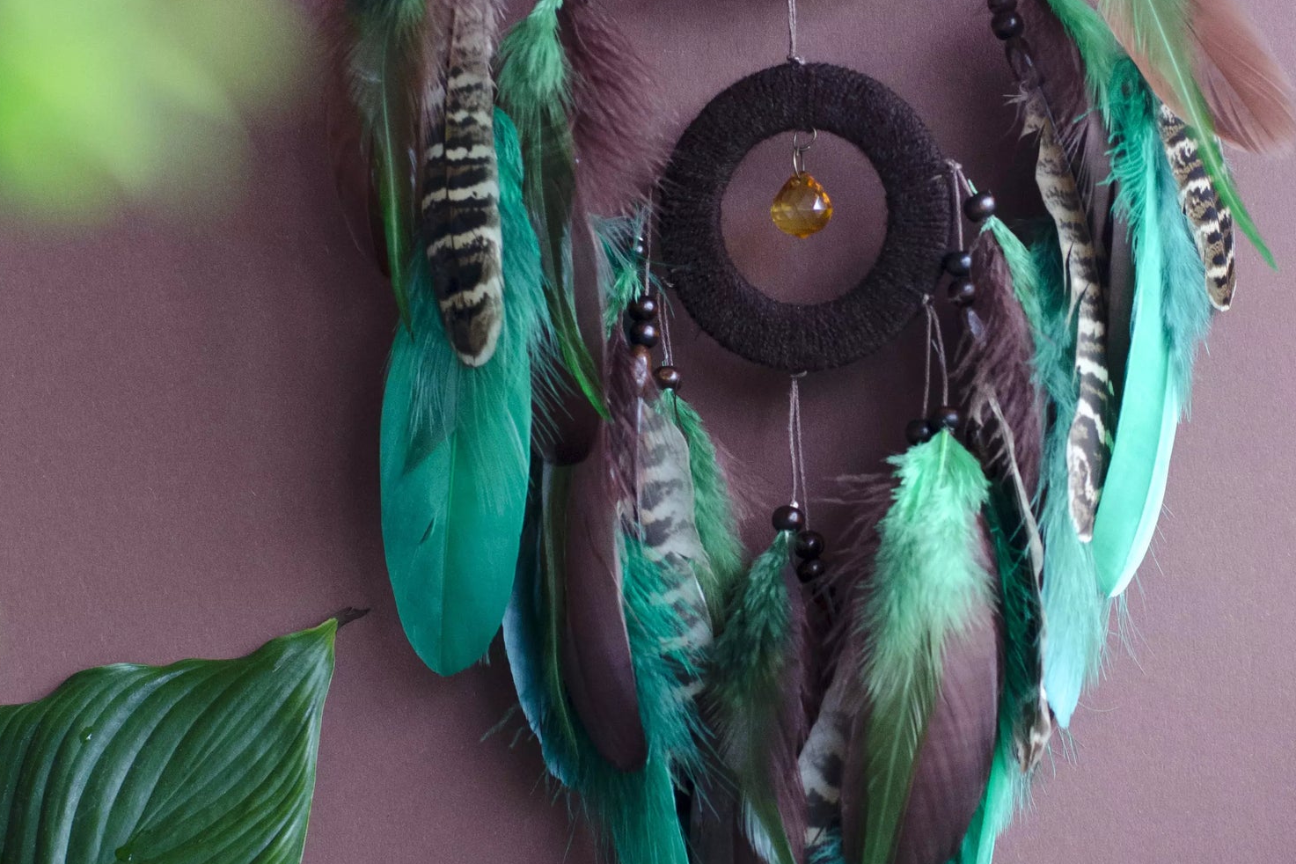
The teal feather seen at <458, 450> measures 41 millimeters across.
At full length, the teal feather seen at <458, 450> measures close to 158 millimeters.
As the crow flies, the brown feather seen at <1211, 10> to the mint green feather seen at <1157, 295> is 82 millimeters.
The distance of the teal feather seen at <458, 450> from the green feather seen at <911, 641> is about 138 millimeters.
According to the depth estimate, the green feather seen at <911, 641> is 661 millimeters from the camera.
